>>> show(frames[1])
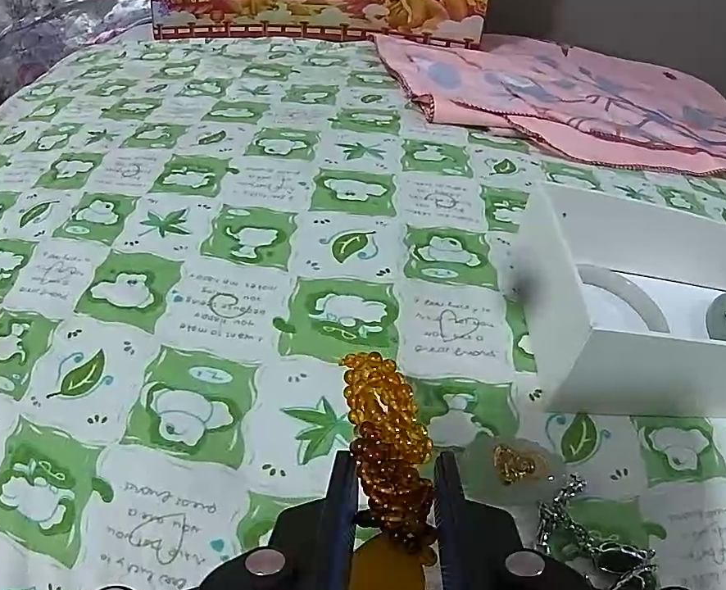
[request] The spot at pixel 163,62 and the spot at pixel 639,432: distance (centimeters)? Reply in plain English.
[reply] I'd say 49 centimetres.
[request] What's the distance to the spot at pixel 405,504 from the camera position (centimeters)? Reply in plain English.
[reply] Close to 11 centimetres.
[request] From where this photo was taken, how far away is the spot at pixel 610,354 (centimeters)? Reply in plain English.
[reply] About 15 centimetres from the camera.
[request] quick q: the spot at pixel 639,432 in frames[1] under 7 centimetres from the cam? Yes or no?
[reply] no
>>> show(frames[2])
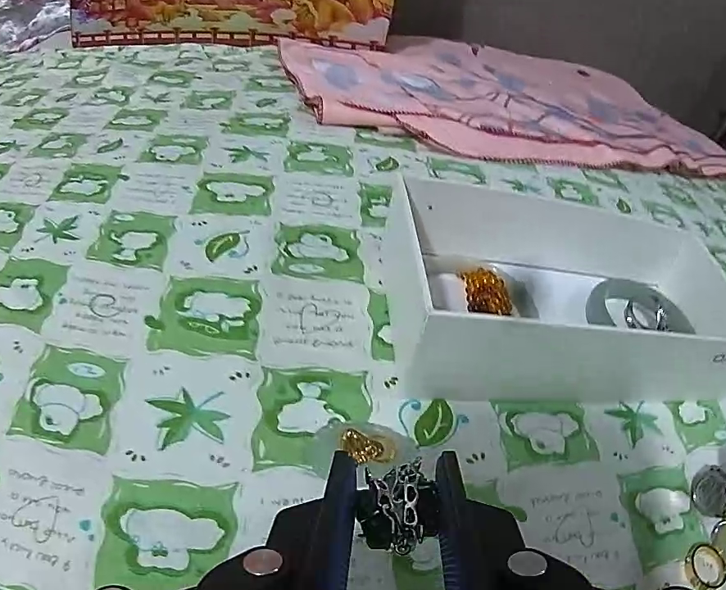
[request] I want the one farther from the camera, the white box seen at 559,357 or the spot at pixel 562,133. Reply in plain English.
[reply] The spot at pixel 562,133 is the more distant one.
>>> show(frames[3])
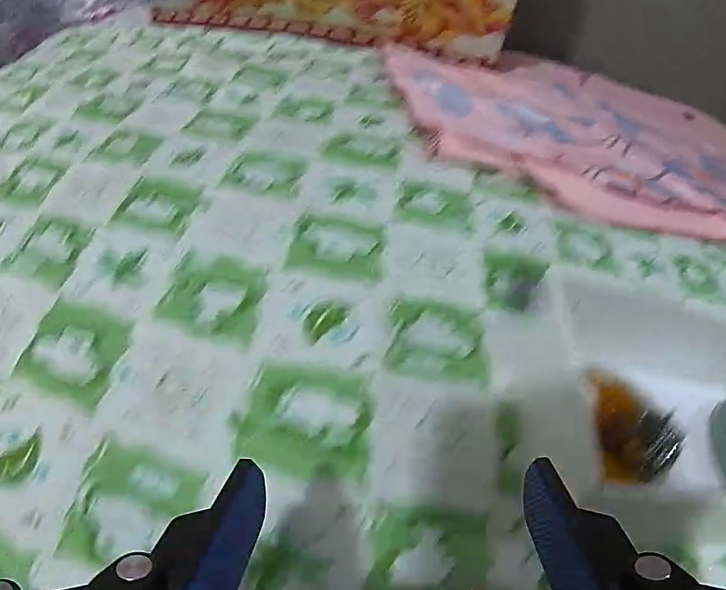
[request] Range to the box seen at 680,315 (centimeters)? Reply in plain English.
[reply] 19 centimetres, roughly.
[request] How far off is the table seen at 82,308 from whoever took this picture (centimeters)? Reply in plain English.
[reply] It's 18 centimetres away.
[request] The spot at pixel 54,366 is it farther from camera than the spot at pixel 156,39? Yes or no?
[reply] no
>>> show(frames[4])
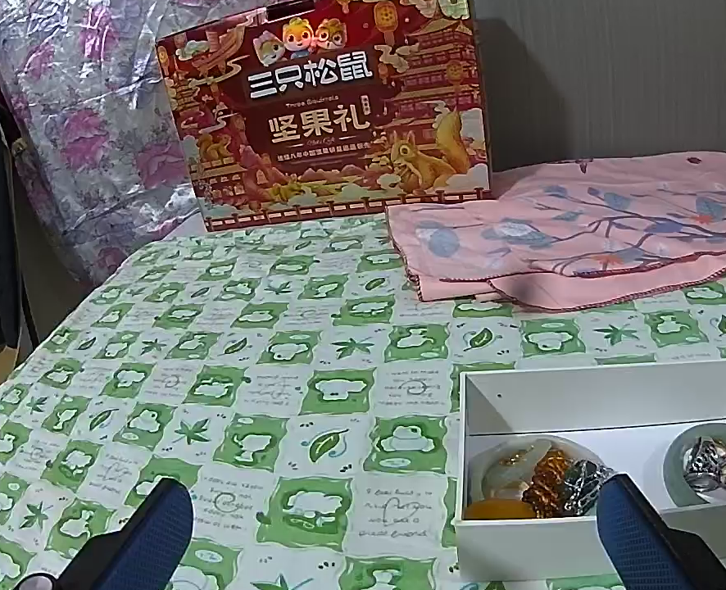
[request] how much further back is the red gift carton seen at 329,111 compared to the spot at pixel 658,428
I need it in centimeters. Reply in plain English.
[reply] Around 33 centimetres, I think.
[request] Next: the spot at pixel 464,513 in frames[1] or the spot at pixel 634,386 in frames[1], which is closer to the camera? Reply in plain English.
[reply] It's the spot at pixel 464,513 in frames[1].
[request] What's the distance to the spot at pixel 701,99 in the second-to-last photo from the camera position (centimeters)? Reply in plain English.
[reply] Somewhere near 62 centimetres.
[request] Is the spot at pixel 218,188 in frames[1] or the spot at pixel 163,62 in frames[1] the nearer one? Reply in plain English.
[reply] the spot at pixel 218,188 in frames[1]
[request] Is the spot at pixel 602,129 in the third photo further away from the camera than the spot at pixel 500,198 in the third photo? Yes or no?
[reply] yes
